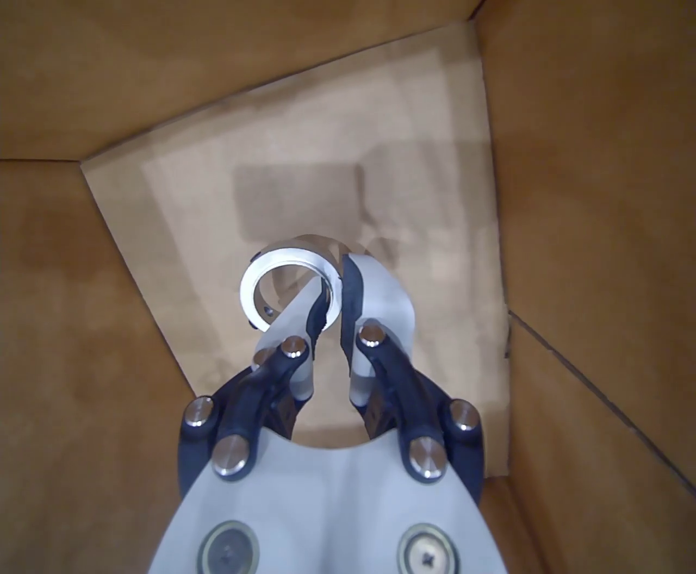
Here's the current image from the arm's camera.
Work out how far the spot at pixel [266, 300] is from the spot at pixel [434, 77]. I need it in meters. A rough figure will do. 0.14
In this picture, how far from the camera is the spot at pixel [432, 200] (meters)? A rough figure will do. 0.13
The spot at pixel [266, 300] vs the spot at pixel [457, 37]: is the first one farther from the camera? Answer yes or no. Yes
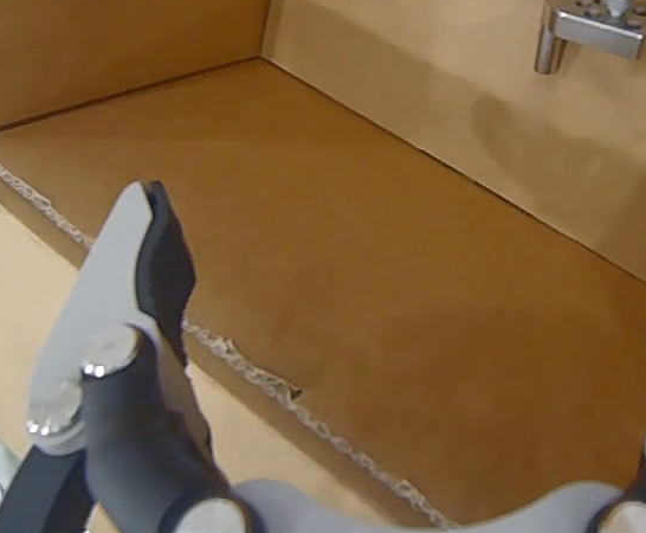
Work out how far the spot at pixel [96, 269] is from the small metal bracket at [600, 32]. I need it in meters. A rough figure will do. 0.17
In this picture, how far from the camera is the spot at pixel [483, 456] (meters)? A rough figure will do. 0.17
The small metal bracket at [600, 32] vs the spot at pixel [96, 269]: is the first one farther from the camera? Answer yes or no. Yes
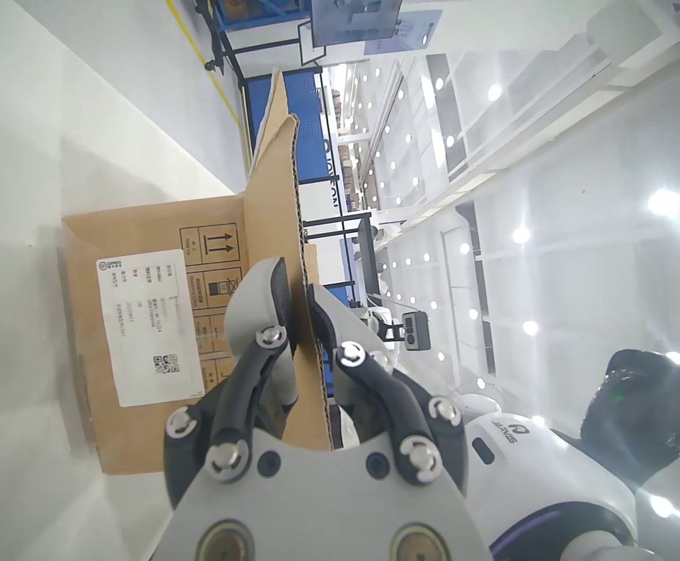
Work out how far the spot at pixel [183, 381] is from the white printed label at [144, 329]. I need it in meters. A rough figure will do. 0.06
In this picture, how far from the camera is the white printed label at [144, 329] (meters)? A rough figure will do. 0.21
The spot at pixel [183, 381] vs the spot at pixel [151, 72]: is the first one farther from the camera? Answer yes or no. No
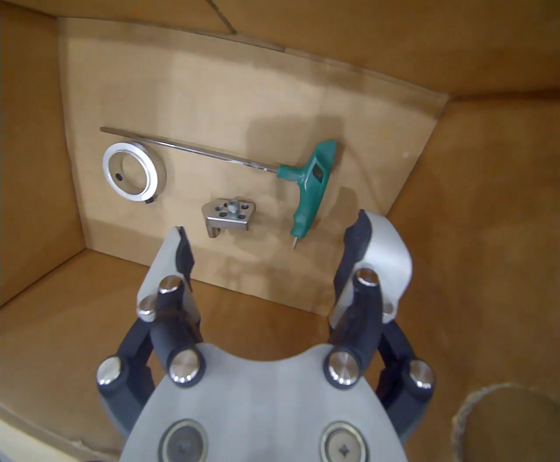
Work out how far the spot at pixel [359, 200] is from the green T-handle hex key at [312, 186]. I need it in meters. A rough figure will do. 0.05
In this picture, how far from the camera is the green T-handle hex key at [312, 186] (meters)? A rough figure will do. 0.15
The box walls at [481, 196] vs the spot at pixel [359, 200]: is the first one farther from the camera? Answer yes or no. No
